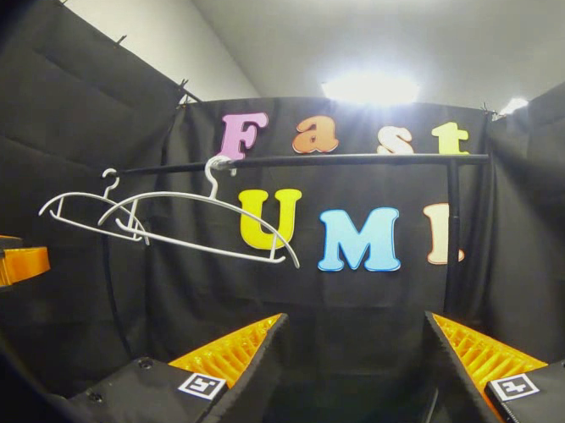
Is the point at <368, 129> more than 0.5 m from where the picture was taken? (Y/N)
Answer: Y
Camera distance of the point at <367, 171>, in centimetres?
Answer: ~117.3 cm
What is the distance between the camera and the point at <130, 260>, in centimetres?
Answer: ~113.0 cm
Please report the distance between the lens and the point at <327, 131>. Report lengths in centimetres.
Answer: ~127.6 cm
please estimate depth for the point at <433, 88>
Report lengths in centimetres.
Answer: ~224.8 cm
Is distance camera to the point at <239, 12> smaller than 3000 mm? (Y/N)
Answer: Y
